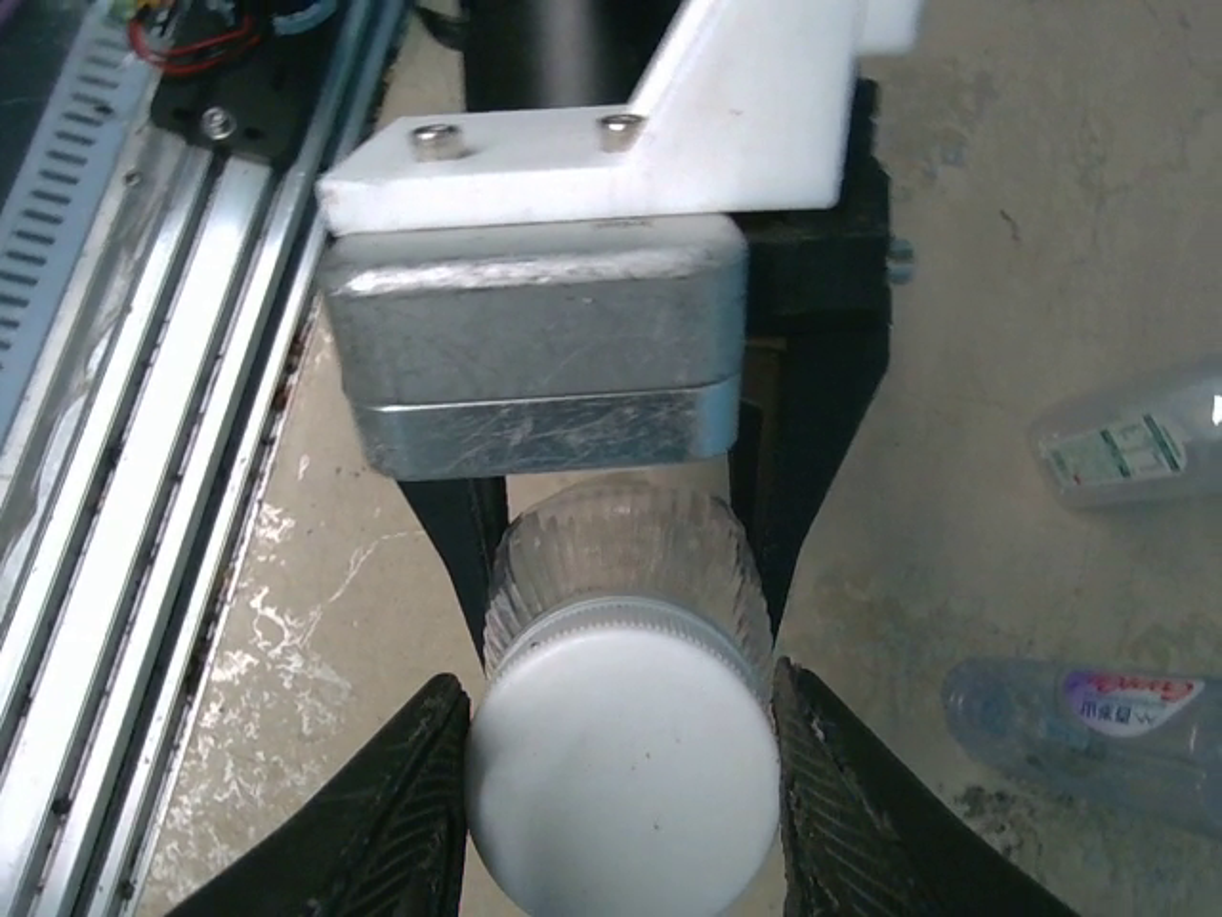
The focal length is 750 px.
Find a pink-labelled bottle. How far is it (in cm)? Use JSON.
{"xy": [1089, 717], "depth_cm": 28.7}
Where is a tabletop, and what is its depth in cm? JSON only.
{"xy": [993, 191], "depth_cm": 45.2}
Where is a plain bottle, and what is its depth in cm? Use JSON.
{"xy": [611, 541], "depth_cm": 14.0}
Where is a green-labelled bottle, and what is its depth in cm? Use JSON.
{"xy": [1137, 440], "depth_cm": 35.7}
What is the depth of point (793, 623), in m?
0.386
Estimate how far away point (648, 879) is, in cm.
8.9
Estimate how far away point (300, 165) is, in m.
0.385
